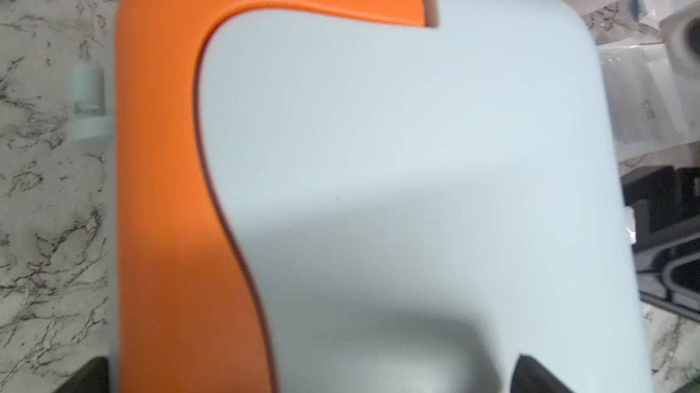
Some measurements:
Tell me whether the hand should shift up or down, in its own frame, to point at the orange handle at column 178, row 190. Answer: up
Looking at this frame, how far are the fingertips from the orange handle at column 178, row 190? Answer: around 5.2 cm
